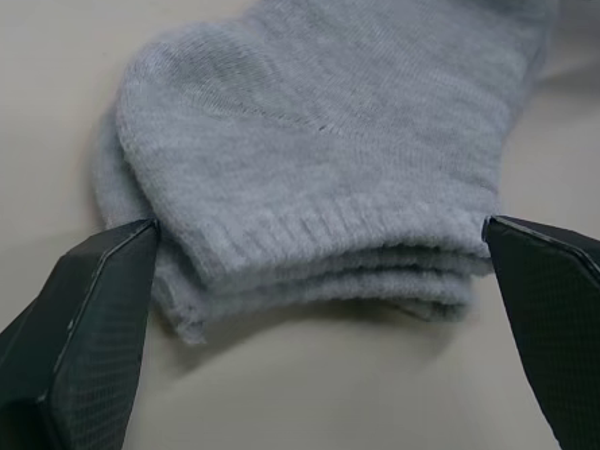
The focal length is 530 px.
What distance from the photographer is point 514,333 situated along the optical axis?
9.4 centimetres

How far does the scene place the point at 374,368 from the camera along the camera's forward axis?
0.358 feet

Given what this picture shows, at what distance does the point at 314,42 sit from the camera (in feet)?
0.48

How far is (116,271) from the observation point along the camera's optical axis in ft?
0.24

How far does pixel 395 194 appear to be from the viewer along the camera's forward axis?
0.385ft

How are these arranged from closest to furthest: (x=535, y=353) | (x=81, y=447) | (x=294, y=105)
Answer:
(x=81, y=447) → (x=535, y=353) → (x=294, y=105)

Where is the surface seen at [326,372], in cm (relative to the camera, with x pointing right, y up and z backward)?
(0.5, -2.8, -10.5)

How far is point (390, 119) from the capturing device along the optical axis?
14.0cm

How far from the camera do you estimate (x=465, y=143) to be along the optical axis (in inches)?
5.64

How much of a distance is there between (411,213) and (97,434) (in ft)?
0.24

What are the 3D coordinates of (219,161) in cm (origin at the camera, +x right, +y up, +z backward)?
(-1.7, 1.3, -10.7)

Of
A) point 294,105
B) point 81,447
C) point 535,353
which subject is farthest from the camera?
point 294,105

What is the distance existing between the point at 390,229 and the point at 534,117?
0.339 feet

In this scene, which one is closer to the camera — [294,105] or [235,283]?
[235,283]

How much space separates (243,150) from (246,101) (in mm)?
17

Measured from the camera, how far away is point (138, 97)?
107mm

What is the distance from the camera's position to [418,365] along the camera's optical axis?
11.3 cm

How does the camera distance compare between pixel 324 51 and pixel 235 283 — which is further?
pixel 324 51

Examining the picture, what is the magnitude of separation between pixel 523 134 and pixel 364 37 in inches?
2.44

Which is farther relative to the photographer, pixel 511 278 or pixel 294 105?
pixel 294 105

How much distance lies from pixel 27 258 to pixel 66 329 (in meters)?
0.04

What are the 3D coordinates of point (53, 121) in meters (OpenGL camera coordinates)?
(-0.053, 0.022, -0.110)

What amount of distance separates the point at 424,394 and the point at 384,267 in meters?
0.03
